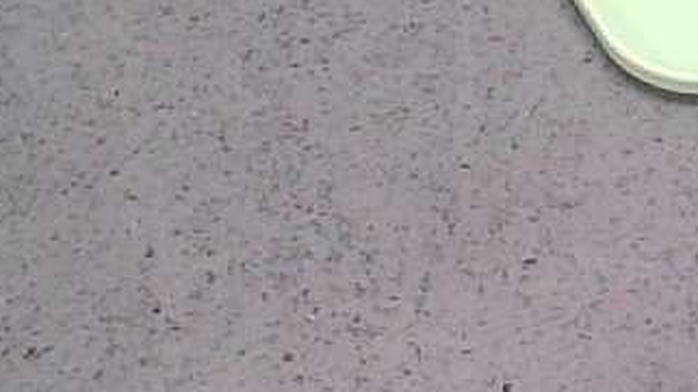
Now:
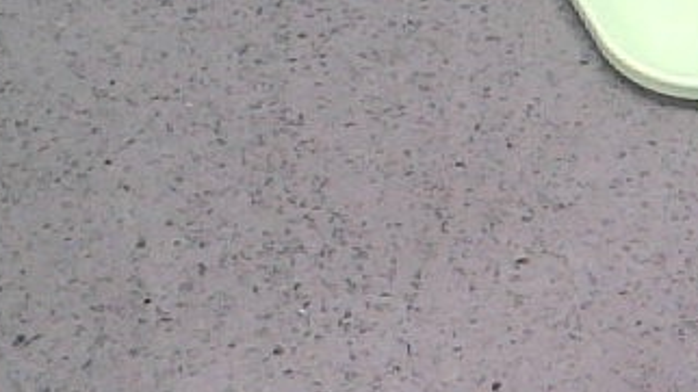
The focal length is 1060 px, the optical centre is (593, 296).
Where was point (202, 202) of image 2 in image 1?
[209, 210]
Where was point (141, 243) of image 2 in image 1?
[149, 253]
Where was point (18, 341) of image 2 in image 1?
[29, 353]
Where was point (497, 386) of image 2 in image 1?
[508, 388]
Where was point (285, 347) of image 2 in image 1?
[295, 354]
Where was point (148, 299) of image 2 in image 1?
[157, 309]
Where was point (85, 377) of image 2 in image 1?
[96, 388]
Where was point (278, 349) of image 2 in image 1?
[288, 356]
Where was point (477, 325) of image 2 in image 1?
[487, 327]
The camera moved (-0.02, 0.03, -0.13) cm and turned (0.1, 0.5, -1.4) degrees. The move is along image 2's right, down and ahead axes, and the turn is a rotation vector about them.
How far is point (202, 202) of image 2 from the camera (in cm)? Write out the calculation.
In image 1: (209, 210)
Lens distortion: small
With the camera's turn undone = (209, 210) rotated by (-0.1, -0.5, 1.4) degrees = (201, 202)
Shift in x = 201 - 202 = -1 px, too small to triangulate
Depth ≈ 31.6 cm
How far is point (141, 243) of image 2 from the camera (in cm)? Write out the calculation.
In image 1: (149, 253)
Lens distortion: small
With the camera's turn undone = (149, 253) rotated by (-0.1, -0.5, 1.4) degrees = (139, 244)
Shift in x = 139 - 141 = -2 px, too small to triangulate
Depth ≈ 30.7 cm
